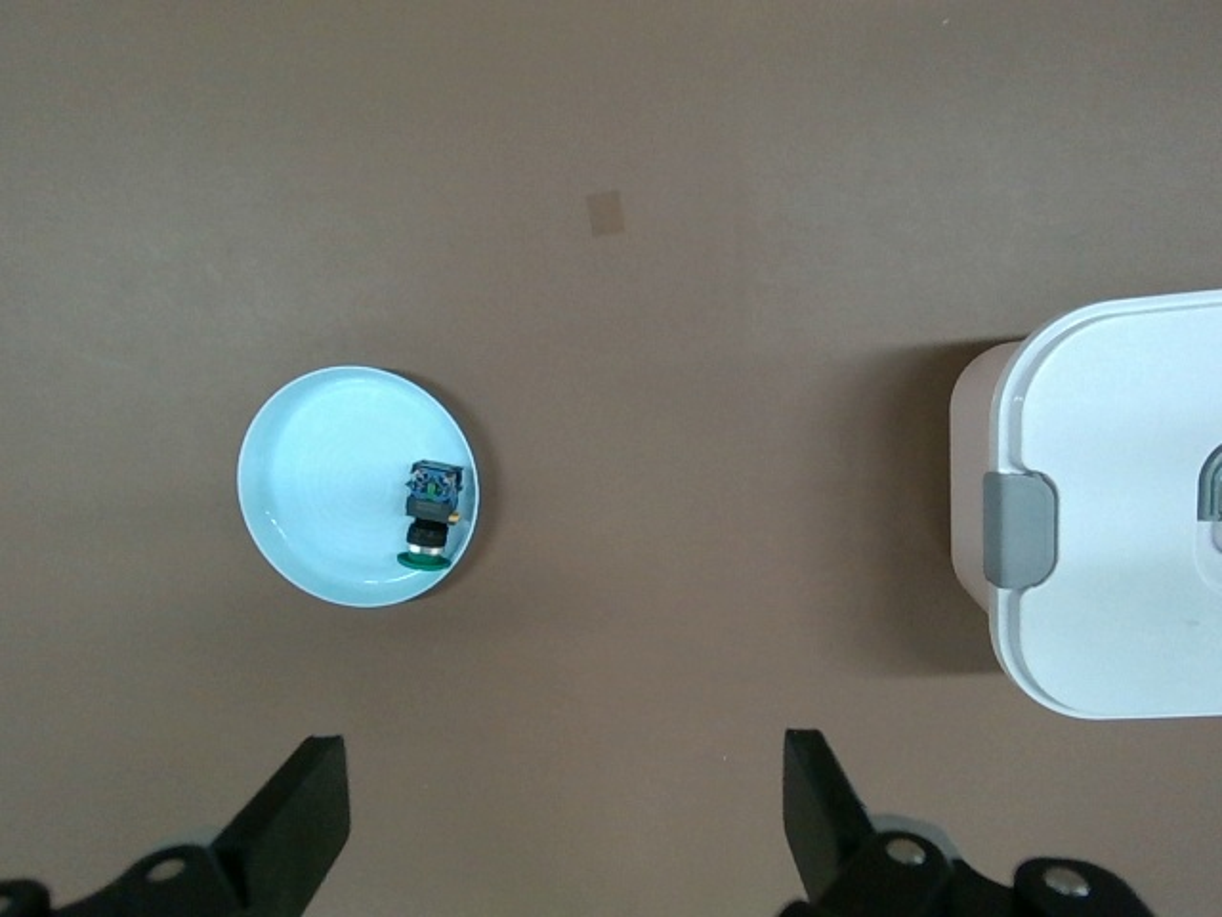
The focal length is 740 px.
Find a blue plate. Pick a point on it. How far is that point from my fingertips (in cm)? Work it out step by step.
Where the fingertips would meet: pixel (570, 746), depth ≈ 16.4 cm
Blue plate: pixel (333, 444), depth ≈ 57.2 cm
Forward = object depth − fingertip depth = 57.2 − 16.4 = 40.8 cm
Right of the fingertips ≈ -21.0 cm
Down from the fingertips ≈ -8.0 cm
Total distance = √(forward² + right² + down²) = √(40.8² + (-21.0)² + (-8.0)²) = 46.6 cm
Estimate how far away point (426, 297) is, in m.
0.554
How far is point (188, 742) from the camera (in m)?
0.623
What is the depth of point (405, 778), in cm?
61.8
